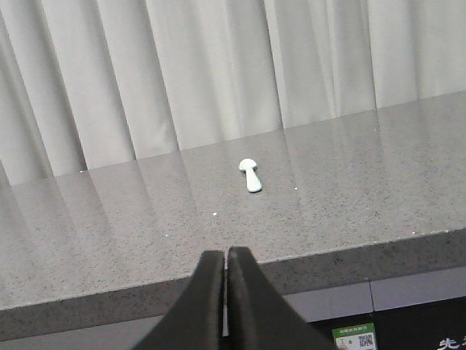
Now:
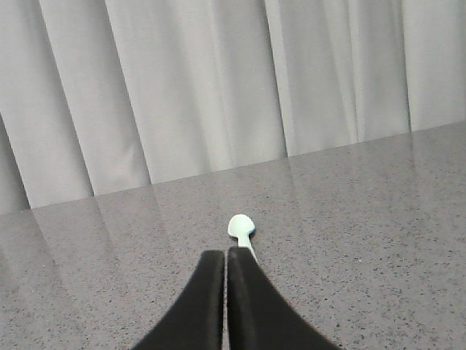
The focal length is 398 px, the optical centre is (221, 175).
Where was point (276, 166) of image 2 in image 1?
[274, 136]
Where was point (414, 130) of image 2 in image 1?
[378, 107]
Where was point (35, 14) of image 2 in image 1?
[95, 22]
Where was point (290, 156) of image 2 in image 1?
[285, 128]
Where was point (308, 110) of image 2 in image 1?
[299, 93]
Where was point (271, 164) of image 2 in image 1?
[271, 134]
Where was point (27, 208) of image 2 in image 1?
[85, 169]
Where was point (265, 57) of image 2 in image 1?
[266, 53]
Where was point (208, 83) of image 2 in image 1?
[223, 73]
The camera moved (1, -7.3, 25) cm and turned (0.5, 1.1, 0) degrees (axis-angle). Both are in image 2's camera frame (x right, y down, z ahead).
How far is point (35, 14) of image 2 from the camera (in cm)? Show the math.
Match in image 1: (95, 22)
Lens distortion: small
With the camera's turn undone = (95, 22) rotated by (-0.5, -1.1, 0) degrees = (87, 25)
Shift in x = 87 - 35 = 52 px
Pixels from centre = 87 - 221 = -134 px
Depth = (focal length · move right - pixels from centre · move ahead) / shift = (398 · 1 - (-134) · 25) / 52 = (398 - (-3350)) / 52 = 3748 / 52 = 72.1 cm
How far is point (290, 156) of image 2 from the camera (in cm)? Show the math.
Match in image 1: (285, 128)
Lens distortion: small
With the camera's turn undone = (285, 128) rotated by (-0.5, -1.1, 0) degrees = (277, 132)
Shift in y = 132 - 156 = -24 px
Pixels from centre = 132 - 175 = -43 px
Depth = (focal length · move down - pixels from centre · move ahead) / shift = (398 · (-7.3) - (-43) · 25) / (-24) = (-2905.4 - (-1075)) / (-24) = -1830.4 / (-24) = 76.3 cm
